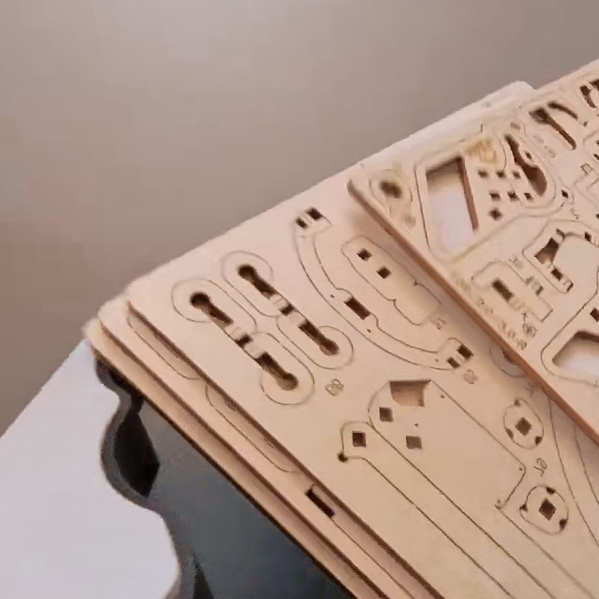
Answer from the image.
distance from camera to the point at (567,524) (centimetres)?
Around 11.2 centimetres.

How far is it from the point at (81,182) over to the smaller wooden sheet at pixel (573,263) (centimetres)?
They're about 13.5 centimetres apart.

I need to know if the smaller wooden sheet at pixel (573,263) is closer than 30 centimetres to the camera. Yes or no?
yes

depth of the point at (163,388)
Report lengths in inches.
I'd say 4.3 inches.

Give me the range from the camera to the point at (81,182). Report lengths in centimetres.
Roughly 18.8 centimetres from the viewpoint.

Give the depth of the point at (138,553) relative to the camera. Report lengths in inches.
The point at (138,553) sits about 3.1 inches away.

